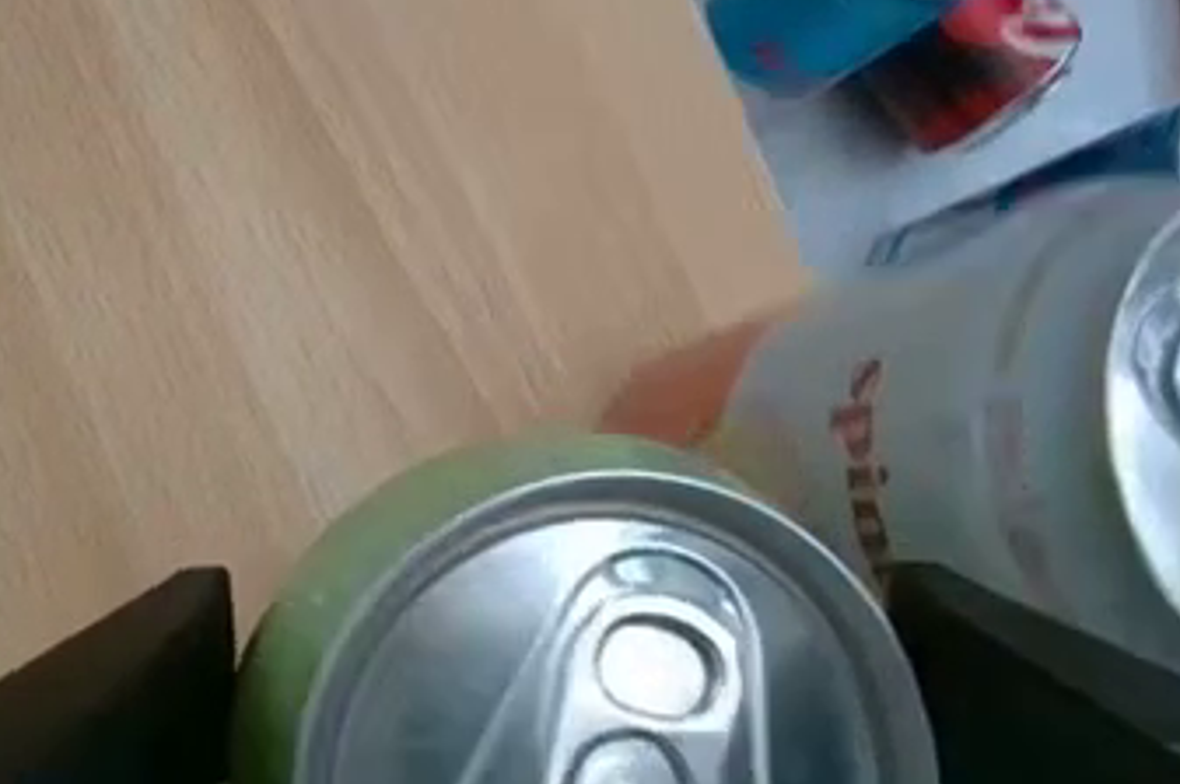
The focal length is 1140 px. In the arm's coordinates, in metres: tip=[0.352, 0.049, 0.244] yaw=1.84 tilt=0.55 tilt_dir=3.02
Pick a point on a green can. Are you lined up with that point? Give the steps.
Green can: pixel (568, 698)
Where the gripper would land: (569, 636)
Gap right in the image: about -0.006 m
Gap up in the image: about -0.004 m
Image right, in the arm's axes = (cos(yaw), sin(yaw)) = (cos(1.84), sin(1.84)) = (-0.266, 0.964)
Image up, in the arm's axes = (-sin(yaw), cos(yaw)) = (-0.964, -0.266)
Move = gap right * image right + gap up * image up = -0.006 * (-0.266, 0.964) + (-0.004) * (-0.964, -0.266) = (0.005, -0.005) m
New position = tip + move = (0.352, 0.049) + (0.005, -0.005) = (0.357, 0.044) m
Distance to move = sqrt(0.005^2 + (-0.005)^2) = 0.007 m
Lined up (within 0.02 m)? 0.007 < 0.02, so yes
